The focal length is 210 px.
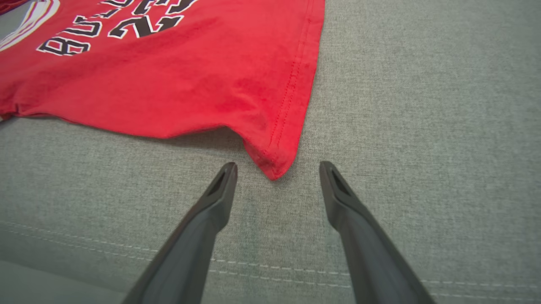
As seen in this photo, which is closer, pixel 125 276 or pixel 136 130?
pixel 125 276

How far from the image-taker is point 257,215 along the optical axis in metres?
0.116

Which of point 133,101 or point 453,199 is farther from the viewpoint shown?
point 133,101

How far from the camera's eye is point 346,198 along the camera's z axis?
8.5 centimetres

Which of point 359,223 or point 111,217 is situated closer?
point 359,223

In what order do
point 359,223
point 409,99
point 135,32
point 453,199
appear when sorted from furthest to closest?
point 135,32 → point 409,99 → point 453,199 → point 359,223

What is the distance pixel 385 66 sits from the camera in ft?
0.495

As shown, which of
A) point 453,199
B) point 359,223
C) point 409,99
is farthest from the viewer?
point 409,99

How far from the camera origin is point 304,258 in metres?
0.106

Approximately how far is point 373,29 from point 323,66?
0.212 feet

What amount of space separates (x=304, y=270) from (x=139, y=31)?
0.238 m

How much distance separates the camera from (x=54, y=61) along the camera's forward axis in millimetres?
171

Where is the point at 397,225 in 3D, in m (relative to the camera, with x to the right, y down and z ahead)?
(0.066, 0.040, 0.107)

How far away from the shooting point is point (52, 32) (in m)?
0.213

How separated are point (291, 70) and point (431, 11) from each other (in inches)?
6.07

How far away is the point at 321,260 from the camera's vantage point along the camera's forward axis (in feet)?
0.343

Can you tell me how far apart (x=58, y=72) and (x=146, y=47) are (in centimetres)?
7.5

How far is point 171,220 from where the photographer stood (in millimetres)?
120

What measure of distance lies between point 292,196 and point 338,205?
3.8 cm

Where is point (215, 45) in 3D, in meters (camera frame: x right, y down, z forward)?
(-0.044, -0.083, 0.166)

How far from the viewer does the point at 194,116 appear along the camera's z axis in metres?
0.140

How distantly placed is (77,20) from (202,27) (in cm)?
17.0

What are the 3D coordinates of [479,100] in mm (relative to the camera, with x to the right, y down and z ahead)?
(137, -32, 132)
